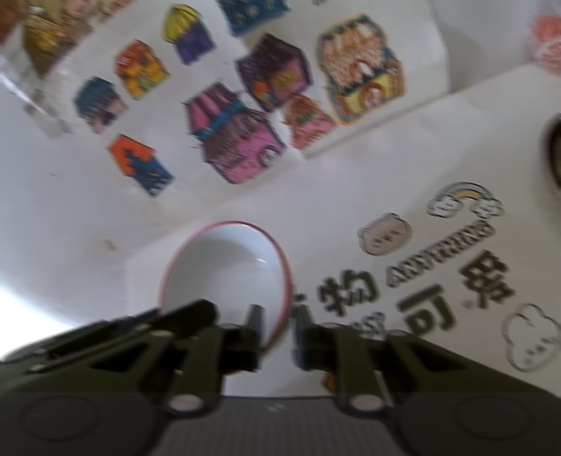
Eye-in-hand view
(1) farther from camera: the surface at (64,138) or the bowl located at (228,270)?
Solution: The surface at (64,138).
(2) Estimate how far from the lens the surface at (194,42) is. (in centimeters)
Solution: About 22.4 cm.
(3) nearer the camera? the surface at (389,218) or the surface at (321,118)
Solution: The surface at (389,218).
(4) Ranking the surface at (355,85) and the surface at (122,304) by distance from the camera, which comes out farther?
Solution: The surface at (122,304).
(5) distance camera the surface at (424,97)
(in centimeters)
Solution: About 28.9 cm.
